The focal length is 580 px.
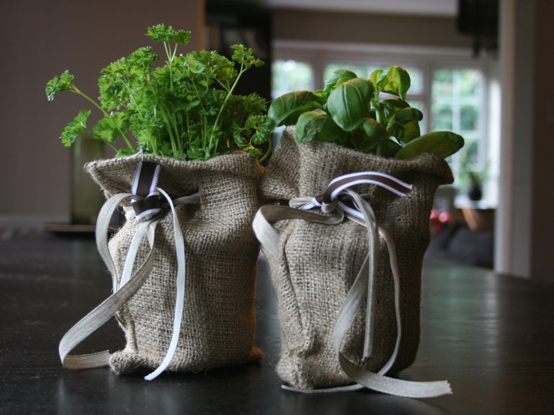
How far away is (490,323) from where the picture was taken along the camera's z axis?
0.70 m

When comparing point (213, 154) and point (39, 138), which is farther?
point (39, 138)

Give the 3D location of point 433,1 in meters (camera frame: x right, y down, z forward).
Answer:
(1.57, -2.07, 5.83)

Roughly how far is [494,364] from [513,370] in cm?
2

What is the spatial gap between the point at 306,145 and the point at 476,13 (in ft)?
12.0

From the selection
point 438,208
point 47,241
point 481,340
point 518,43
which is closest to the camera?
point 481,340

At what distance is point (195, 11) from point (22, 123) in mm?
1097

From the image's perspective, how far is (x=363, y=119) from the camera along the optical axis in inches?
15.4

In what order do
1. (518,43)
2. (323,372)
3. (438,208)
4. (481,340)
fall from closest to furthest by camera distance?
(323,372) < (481,340) < (518,43) < (438,208)

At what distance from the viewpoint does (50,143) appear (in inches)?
121

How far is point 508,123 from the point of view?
9.13 ft

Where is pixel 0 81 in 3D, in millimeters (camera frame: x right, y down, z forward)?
(-1461, -665, 3046)

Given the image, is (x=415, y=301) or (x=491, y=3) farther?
(x=491, y=3)

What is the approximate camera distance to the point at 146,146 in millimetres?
458

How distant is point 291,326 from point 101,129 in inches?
8.4

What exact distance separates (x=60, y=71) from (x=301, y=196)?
293 centimetres

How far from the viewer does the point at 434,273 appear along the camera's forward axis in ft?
4.28

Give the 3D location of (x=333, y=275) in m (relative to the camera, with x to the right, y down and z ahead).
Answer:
(0.04, 0.05, 0.41)

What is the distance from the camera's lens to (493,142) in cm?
666

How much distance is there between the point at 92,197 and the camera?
2.01 metres

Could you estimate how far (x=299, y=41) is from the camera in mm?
6131

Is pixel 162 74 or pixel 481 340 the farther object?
pixel 481 340

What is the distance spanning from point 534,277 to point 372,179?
270cm
